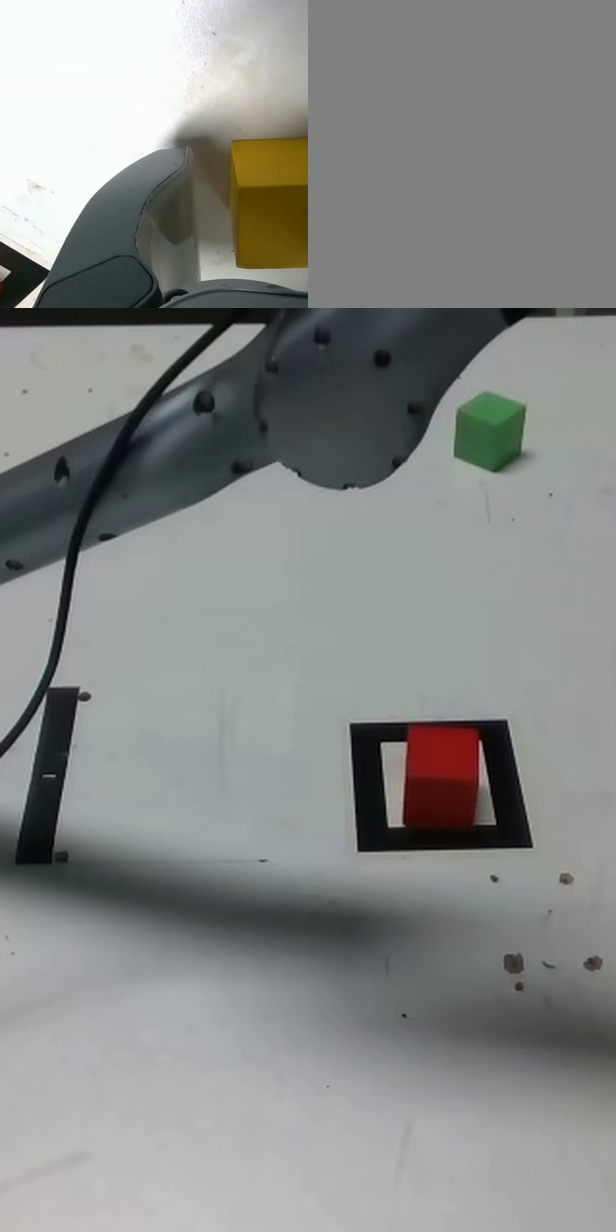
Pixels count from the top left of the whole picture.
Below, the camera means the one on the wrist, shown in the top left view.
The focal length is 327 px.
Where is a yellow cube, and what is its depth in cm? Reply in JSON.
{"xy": [289, 202], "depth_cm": 11.5}
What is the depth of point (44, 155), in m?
0.154
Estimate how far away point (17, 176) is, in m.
0.160
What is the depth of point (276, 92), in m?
0.134
